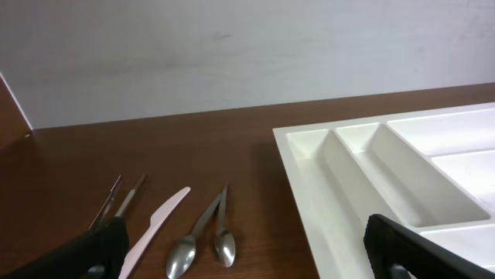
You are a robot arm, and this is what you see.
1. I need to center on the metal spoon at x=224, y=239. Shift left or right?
Left.
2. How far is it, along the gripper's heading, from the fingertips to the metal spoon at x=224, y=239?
Approx. 5.4 inches.
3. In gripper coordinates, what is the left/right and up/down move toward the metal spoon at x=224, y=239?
1.0 inches left and 6.1 inches down.
